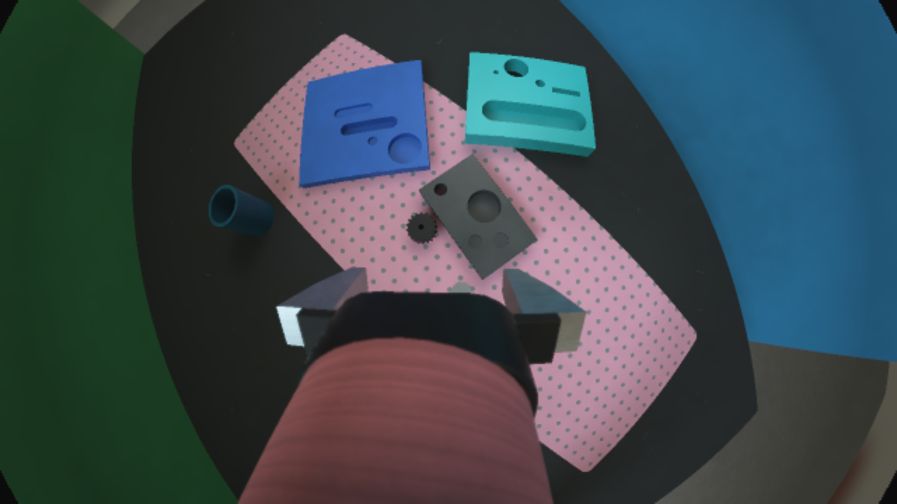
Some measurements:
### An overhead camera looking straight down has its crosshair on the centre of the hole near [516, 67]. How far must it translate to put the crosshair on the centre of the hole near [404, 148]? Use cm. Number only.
17.3

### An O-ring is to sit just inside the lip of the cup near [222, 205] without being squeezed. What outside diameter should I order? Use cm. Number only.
4.0

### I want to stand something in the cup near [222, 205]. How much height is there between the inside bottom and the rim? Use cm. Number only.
7.0

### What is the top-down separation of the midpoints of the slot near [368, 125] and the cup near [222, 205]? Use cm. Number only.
18.5

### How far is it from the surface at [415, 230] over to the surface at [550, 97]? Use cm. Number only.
22.6

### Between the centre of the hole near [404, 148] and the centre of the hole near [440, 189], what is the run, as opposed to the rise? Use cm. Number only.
6.7

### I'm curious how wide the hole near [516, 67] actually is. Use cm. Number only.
3.1

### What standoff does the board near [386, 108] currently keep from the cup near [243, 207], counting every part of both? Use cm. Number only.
5.2

